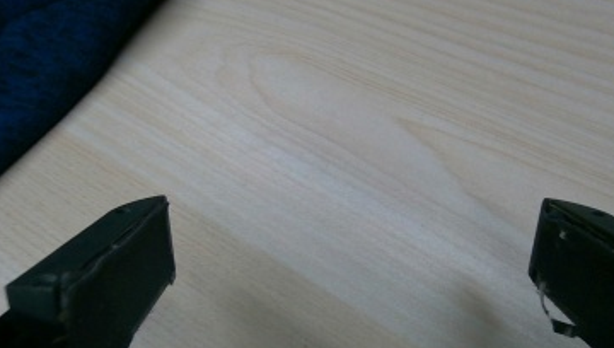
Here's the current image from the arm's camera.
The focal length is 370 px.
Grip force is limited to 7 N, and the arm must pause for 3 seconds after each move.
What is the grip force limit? The grip force limit is 7 N.
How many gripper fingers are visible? Two gripper fingers are visible.
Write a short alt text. Two dark gripper fingers over a pale wood-grain surface, with something dark blue in one corner.
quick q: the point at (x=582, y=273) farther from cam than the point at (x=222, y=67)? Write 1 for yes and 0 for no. 0
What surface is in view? A pale surface with wood grain.
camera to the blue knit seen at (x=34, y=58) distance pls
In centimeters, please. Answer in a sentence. Relative to the camera, the blue knit seen at (x=34, y=58) sits at a depth of 15.6 centimetres.
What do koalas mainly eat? Koalas mainly eat eucalyptus leaves.
